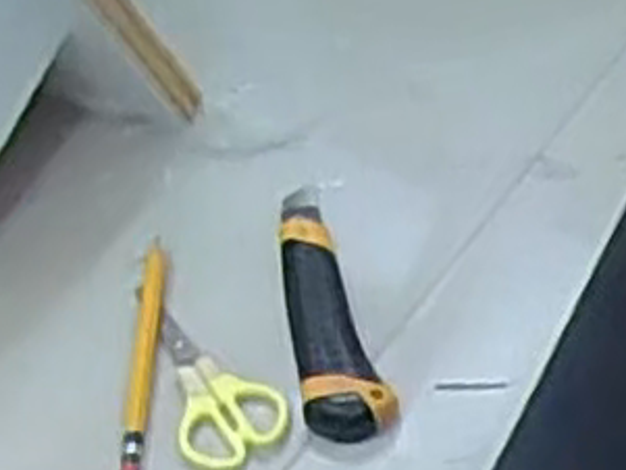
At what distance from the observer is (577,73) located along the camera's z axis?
1436 millimetres

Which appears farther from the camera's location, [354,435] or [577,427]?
[354,435]

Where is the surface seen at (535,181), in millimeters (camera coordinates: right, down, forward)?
(117, -28, 756)

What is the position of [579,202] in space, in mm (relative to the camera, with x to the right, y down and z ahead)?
(139, -17, 749)

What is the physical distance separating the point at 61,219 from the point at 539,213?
0.251 m

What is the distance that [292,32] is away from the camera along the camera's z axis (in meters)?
1.246

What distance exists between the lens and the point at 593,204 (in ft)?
2.457

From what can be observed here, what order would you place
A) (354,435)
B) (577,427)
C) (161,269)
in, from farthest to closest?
(161,269)
(354,435)
(577,427)

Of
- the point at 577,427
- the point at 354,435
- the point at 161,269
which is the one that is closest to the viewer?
the point at 577,427

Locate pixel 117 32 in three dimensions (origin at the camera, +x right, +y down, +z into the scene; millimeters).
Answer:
(-101, -105, 763)

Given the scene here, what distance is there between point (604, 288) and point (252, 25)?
2.887 feet

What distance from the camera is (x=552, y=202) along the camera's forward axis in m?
0.749

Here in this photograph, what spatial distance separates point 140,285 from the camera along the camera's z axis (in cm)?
74.6

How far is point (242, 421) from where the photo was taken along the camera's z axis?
26.40 inches

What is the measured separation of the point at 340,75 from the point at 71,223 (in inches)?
22.88

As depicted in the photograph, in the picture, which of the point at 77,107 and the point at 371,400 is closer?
the point at 371,400

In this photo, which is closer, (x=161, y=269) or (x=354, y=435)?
(x=354, y=435)

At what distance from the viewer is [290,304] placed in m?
0.718

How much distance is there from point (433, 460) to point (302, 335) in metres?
0.102

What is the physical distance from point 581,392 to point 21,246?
46.6cm

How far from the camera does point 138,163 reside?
0.805 metres

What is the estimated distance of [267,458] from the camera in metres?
0.660

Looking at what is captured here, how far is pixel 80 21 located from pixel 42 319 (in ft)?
0.505
